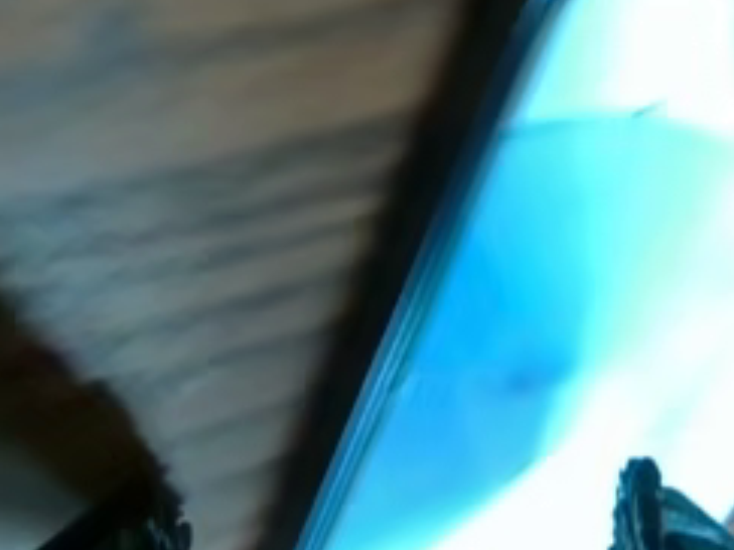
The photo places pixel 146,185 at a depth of 8 cm.
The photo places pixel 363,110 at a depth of 8 cm.
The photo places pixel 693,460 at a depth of 13 cm.
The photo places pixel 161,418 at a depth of 9 cm.
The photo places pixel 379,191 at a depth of 9 cm.
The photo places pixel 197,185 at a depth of 8 cm.
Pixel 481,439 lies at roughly 11 cm from the camera.
